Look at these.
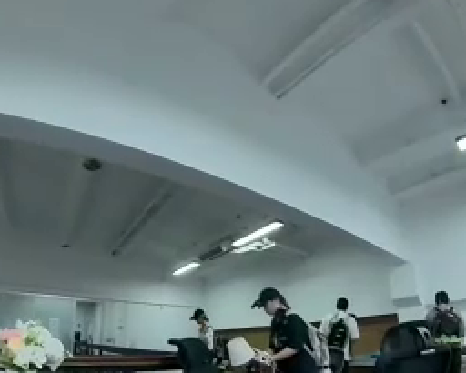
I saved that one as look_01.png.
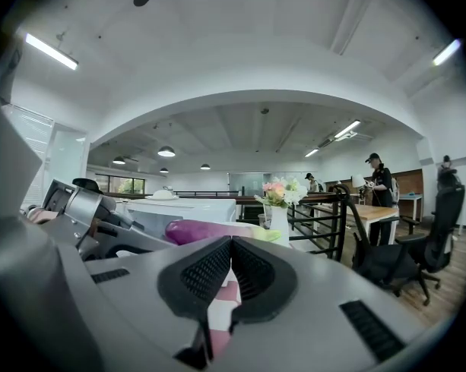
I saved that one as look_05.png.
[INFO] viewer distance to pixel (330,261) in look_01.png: 4.5 meters
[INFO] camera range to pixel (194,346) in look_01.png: 1.1 meters
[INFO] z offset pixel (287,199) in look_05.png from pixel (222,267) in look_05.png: 0.3 meters
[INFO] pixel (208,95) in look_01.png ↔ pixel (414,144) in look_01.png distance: 2.4 meters
